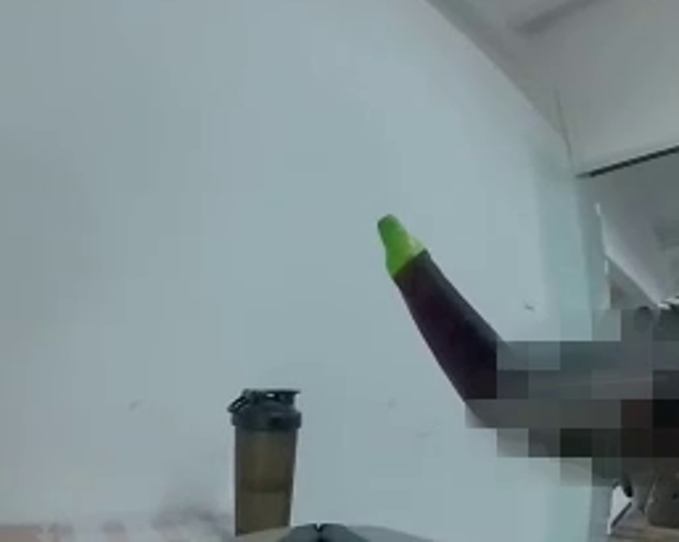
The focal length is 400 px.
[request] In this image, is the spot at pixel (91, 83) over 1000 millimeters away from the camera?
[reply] No.
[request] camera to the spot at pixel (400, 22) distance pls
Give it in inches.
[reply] 49.8
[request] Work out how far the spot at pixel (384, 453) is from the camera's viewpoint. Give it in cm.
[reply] 84.9
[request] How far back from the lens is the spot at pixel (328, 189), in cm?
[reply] 89.4
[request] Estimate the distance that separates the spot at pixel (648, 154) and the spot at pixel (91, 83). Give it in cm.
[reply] 282.8
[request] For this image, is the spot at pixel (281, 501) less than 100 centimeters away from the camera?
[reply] Yes.
